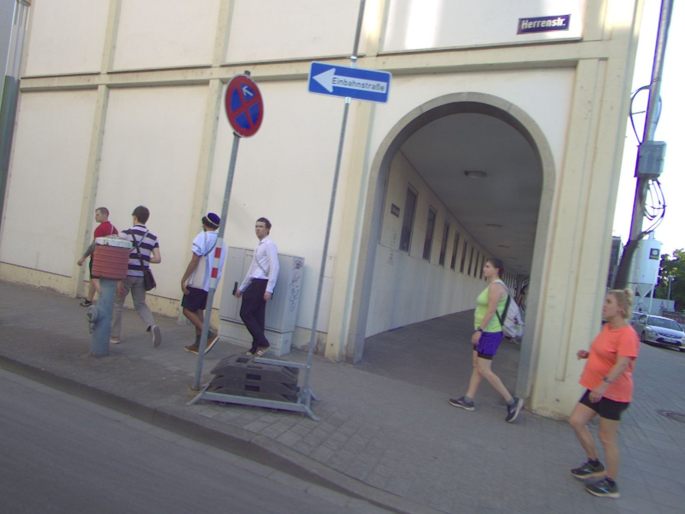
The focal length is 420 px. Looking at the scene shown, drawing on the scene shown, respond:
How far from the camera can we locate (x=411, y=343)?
8.52m

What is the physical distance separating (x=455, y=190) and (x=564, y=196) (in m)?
6.70

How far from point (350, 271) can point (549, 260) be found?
101 inches

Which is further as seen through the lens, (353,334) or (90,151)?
(90,151)

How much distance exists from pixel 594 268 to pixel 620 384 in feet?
6.68

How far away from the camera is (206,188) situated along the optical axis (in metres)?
7.19

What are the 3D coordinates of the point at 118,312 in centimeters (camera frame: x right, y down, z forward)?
(-296, 70, 549)

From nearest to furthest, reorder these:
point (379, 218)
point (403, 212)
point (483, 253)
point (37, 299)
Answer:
point (379, 218) → point (37, 299) → point (403, 212) → point (483, 253)

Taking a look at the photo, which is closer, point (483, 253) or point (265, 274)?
point (265, 274)

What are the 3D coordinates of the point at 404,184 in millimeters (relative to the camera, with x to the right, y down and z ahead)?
(1381, -1555, 9535)

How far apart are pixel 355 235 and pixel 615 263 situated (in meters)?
3.24

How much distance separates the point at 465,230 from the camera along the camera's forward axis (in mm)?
19264

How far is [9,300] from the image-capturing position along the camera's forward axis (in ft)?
24.1

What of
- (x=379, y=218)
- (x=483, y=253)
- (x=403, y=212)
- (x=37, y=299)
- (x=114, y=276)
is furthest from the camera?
(x=483, y=253)

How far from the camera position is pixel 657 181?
201 inches

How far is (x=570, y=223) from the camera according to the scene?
5097 millimetres

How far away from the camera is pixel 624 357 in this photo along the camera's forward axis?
3.34 metres

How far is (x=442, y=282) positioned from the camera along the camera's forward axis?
1576 centimetres

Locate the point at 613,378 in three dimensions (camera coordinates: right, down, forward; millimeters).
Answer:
(2161, 932, 3405)

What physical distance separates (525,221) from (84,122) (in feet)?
43.9

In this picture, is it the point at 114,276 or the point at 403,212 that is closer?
the point at 114,276

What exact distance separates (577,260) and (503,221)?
11.1m

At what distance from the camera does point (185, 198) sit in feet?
24.3
